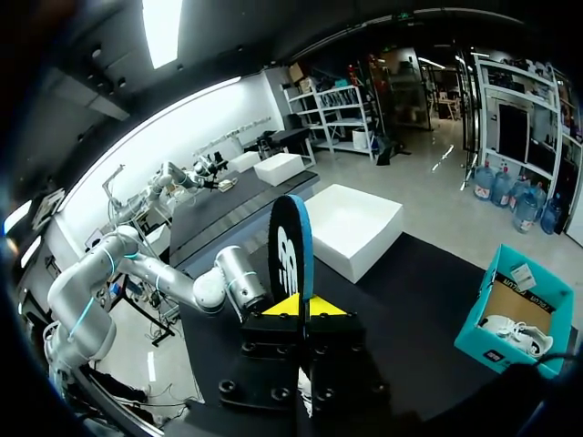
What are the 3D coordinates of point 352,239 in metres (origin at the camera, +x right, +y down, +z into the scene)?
(0.186, 0.063, 0.746)

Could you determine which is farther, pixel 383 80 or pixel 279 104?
pixel 279 104

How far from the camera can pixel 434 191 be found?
2088 millimetres

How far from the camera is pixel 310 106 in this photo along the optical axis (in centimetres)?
404.2

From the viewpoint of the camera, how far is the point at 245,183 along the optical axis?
5.842 feet

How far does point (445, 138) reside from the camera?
334.6 centimetres

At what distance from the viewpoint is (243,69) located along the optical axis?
3.277 meters

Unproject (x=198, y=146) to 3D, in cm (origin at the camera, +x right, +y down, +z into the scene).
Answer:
(-239.3, -174.0, 353.9)

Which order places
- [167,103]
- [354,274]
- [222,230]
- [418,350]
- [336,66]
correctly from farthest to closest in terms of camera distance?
[167,103] > [336,66] > [222,230] > [354,274] > [418,350]

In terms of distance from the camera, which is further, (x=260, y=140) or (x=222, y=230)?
(x=260, y=140)

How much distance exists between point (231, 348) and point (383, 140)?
3464 millimetres

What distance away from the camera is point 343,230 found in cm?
79.5

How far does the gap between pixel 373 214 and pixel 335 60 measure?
3205 millimetres

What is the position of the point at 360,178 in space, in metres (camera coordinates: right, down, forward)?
(0.856, -0.704, 2.846)

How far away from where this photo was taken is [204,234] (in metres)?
1.223

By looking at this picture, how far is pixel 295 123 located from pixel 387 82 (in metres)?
2.261

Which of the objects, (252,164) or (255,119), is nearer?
(252,164)

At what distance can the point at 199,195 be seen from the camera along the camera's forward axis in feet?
6.730

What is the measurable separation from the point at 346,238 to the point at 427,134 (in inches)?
192.03

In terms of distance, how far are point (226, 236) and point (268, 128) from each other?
3977mm

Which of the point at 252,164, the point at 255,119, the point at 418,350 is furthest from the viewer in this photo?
the point at 255,119

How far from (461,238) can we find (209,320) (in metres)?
2.110

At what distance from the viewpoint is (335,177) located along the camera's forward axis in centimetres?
311.5
